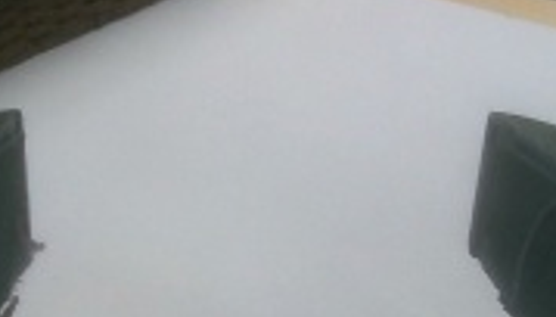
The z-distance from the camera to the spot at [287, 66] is 0.423m.
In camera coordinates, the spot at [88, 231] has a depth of 0.299m.
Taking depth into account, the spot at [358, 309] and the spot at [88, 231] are 0.121m apart.
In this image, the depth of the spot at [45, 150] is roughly 0.344m.
